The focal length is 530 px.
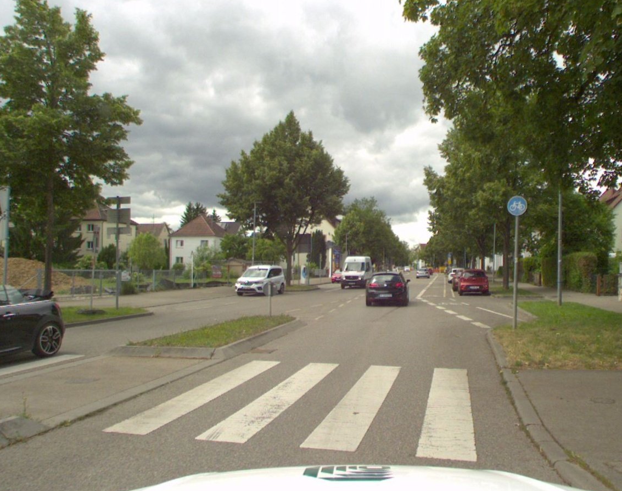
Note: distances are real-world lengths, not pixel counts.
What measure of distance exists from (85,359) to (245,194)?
3044cm

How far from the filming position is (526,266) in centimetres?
4524

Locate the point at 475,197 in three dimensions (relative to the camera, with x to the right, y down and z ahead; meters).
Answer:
(9.11, -2.60, 28.91)

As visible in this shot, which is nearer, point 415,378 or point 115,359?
point 415,378

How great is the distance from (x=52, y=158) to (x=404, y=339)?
12.3m

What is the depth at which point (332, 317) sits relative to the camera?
1662 centimetres

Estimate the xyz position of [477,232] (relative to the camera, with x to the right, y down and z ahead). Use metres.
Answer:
(15.81, -1.15, 49.34)

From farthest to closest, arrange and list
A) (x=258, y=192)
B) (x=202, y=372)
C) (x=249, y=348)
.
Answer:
(x=258, y=192) > (x=249, y=348) > (x=202, y=372)

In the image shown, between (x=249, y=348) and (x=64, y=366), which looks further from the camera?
(x=249, y=348)

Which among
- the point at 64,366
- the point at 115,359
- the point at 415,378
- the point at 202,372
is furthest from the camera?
the point at 115,359

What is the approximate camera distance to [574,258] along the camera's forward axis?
2807 cm

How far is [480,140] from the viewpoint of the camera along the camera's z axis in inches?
536

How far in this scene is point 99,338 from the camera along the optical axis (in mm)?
12452

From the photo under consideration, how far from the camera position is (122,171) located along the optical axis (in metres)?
18.4

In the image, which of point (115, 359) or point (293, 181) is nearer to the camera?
point (115, 359)

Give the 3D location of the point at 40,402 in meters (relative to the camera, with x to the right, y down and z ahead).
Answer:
(-3.13, 1.82, 6.35)

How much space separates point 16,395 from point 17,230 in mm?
81491

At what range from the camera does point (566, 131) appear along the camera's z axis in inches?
524

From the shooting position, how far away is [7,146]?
1506 cm

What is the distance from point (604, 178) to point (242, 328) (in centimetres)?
1124

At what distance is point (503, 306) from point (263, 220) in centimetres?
2334

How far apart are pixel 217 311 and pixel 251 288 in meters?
10.2

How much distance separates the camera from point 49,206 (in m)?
16.9
